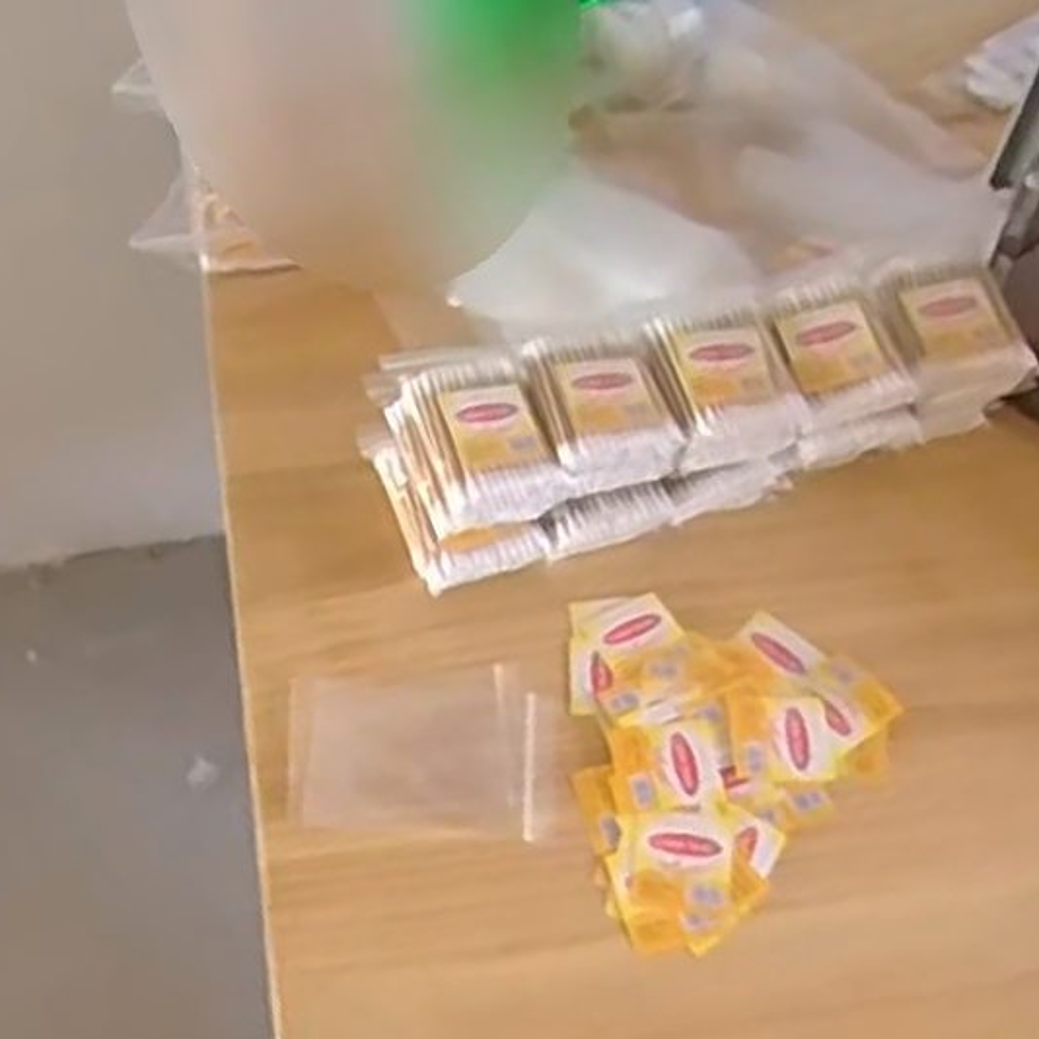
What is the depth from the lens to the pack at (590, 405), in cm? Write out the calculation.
Edge pixels: (578, 338), (635, 485)
True size across the line of sight ≈ 7.1 cm
Size in pixels = sqrt((635 - 578)^2 + (485 - 338)^2) = 158 px
Focal length ≈ 1420 px
Distance from the camera = focal length * true size / size in pixels = 1420 * 7.1 / 158 = 63.8 cm
